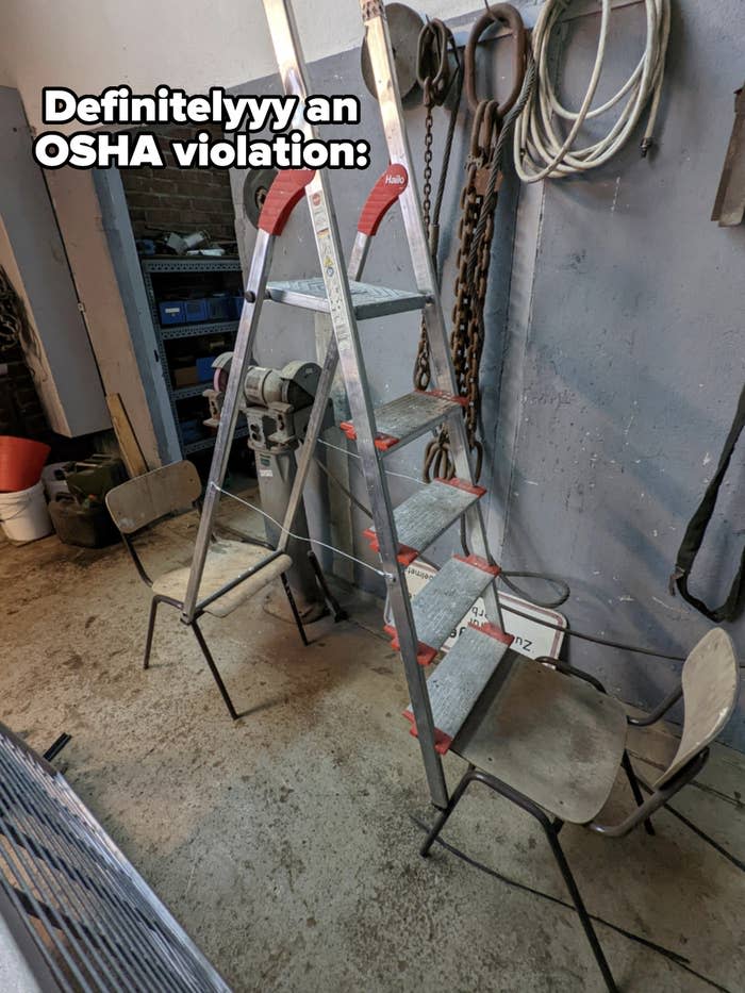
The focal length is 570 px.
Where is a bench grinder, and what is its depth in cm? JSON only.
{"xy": [277, 452], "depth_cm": 189.6}
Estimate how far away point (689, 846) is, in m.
1.43
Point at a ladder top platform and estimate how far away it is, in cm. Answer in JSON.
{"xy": [360, 297], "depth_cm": 121.0}
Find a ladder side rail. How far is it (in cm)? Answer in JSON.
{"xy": [229, 414], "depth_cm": 143.4}
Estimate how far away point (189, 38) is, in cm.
179.1
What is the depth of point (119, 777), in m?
1.63
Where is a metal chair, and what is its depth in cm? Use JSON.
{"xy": [219, 565], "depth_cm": 195.5}
